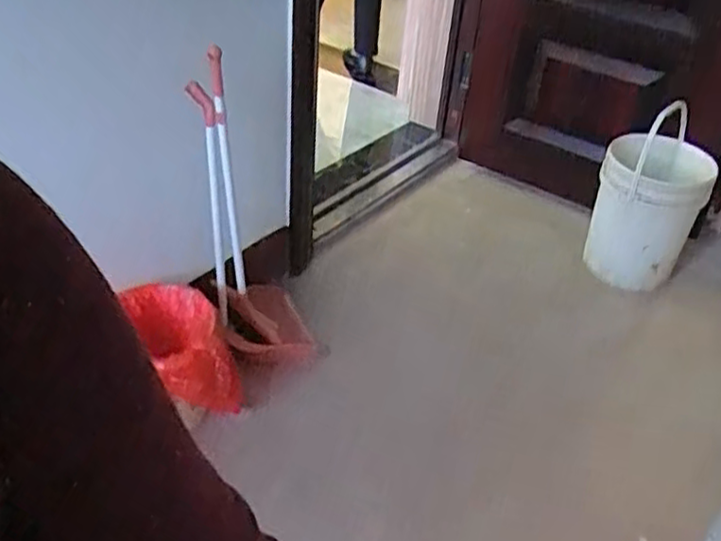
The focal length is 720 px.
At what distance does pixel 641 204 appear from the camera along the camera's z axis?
2.097 metres

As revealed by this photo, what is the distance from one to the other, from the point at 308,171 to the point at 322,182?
1.091 feet

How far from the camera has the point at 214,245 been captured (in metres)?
1.703

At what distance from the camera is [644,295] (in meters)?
2.238

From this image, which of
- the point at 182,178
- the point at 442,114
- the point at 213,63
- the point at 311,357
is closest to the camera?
the point at 213,63

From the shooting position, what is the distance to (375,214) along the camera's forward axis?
2.458m

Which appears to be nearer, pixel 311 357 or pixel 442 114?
pixel 311 357

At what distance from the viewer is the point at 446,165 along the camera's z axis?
248.4cm

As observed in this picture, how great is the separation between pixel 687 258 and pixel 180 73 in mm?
1902

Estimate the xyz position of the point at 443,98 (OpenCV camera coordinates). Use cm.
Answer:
(32.6, -67.2, 282.5)

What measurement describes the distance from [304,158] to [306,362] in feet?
1.881

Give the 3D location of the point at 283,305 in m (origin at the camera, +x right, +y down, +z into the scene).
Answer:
(-0.205, 0.091, 1.910)

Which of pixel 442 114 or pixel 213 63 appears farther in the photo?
pixel 442 114

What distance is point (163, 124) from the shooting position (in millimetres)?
1494

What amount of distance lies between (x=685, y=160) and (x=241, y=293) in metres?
1.353

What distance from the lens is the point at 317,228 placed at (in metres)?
2.340

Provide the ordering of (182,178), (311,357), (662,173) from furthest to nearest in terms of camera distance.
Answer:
1. (662,173)
2. (311,357)
3. (182,178)

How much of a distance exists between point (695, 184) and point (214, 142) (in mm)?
1360

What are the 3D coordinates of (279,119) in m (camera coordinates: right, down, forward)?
(-0.209, -0.388, 1.855)

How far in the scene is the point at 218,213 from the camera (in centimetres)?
166.1

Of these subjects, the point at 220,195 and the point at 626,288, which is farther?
the point at 626,288

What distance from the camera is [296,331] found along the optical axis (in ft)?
6.037

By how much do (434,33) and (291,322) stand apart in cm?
125.9
